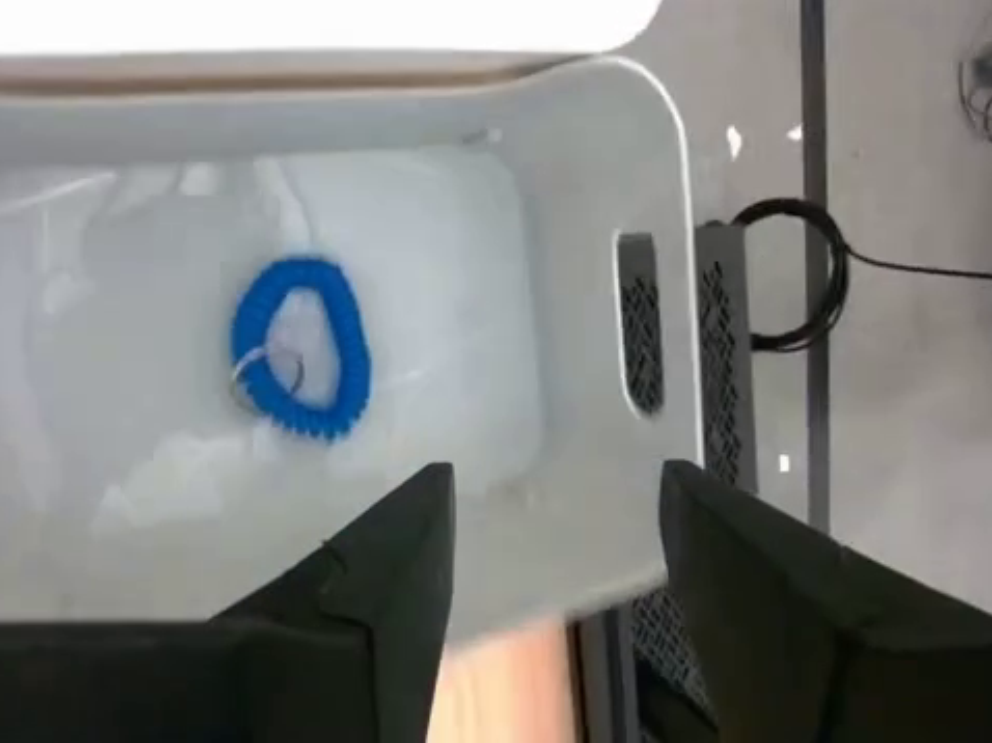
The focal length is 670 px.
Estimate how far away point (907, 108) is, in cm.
152.1
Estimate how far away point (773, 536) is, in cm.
7.7
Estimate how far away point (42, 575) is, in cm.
19.1
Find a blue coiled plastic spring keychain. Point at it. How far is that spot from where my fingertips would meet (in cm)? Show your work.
Where the fingertips would meet: pixel (554, 488), depth ≈ 10.9 cm
Blue coiled plastic spring keychain: pixel (322, 422), depth ≈ 21.1 cm
Forward = object depth − fingertip depth = 21.1 − 10.9 = 10.2 cm
Right of the fingertips ≈ -6.3 cm
Down from the fingertips ≈ -0.3 cm
Total distance = √(forward² + right² + down²) = √(10.2² + (-6.3)² + (-0.3)²) = 12.0 cm
